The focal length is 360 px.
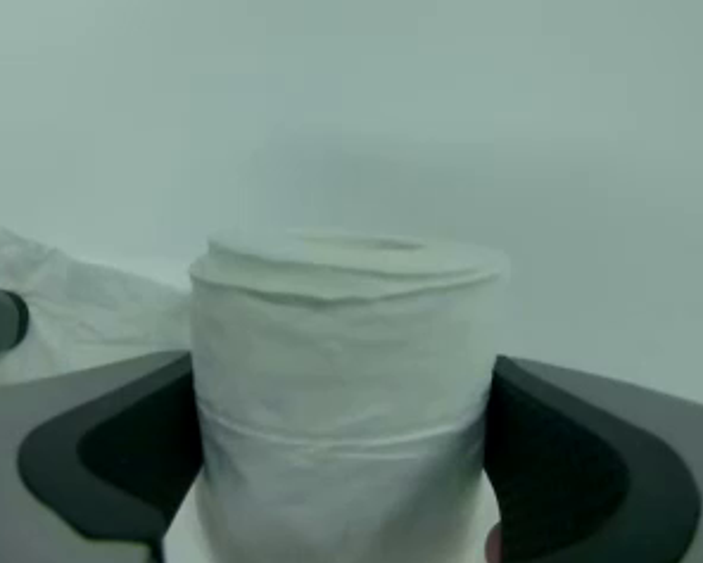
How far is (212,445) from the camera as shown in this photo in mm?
76

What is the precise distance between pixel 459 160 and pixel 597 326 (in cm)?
17.5

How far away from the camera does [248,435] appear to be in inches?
2.75

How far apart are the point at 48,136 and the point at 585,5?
0.658 m

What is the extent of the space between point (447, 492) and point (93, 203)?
0.435m

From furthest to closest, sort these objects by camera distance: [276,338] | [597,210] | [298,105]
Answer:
[298,105] > [597,210] > [276,338]

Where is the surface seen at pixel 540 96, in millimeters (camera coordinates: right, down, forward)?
(163, -149, 255)

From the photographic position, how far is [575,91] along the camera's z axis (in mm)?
248

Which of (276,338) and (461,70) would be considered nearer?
(276,338)

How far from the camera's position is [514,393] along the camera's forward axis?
0.075 metres

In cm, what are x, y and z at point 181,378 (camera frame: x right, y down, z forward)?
(-3.6, 2.2, 7.5)

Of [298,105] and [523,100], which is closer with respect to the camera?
[523,100]

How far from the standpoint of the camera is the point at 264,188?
0.307 m

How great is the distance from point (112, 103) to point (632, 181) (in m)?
0.546

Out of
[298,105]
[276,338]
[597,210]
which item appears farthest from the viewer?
[298,105]

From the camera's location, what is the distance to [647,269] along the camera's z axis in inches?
9.83

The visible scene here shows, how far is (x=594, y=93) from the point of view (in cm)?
24.4

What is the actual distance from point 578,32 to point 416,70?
0.160 metres

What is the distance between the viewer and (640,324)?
0.836ft

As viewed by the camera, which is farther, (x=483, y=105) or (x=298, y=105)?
(x=298, y=105)

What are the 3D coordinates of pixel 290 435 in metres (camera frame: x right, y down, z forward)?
(-0.011, 0.029, 0.068)

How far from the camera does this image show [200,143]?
0.317 m

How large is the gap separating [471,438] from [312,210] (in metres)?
0.246
